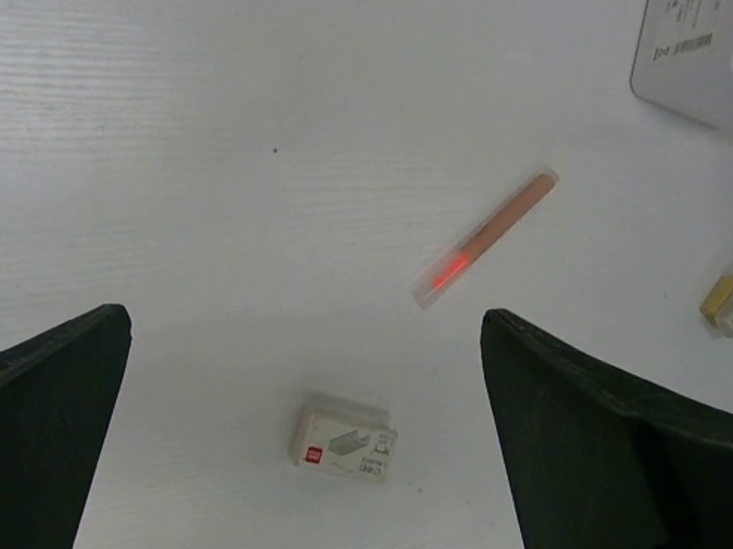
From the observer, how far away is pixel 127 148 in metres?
0.277

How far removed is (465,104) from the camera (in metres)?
0.345

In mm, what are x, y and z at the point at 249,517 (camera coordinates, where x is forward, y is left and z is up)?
(318, 64, -132)

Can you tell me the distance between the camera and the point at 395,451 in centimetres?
34.9

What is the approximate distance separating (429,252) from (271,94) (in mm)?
127

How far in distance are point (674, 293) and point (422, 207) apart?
8.07 inches

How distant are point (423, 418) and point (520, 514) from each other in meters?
0.232

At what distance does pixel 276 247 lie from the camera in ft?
1.017

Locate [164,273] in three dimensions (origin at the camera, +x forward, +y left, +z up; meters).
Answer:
(0.289, 0.103, 0.001)

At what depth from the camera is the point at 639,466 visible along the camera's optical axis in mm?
79

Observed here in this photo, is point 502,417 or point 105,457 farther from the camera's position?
point 105,457

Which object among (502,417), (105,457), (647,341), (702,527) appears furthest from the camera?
(647,341)

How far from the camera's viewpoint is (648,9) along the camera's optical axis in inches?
14.97

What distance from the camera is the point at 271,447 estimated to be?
31.9 centimetres

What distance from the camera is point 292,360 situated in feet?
1.047

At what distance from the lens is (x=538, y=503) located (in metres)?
0.115

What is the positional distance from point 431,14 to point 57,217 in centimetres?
23.2

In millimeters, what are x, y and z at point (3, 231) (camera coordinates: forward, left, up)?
(259, 170, 20)

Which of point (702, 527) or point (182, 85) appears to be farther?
point (182, 85)

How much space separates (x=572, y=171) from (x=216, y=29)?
0.235 meters

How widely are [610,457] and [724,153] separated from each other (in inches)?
16.55

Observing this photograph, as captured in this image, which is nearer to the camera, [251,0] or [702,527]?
[702,527]

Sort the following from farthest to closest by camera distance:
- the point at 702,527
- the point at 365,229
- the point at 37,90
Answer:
the point at 365,229 → the point at 37,90 → the point at 702,527
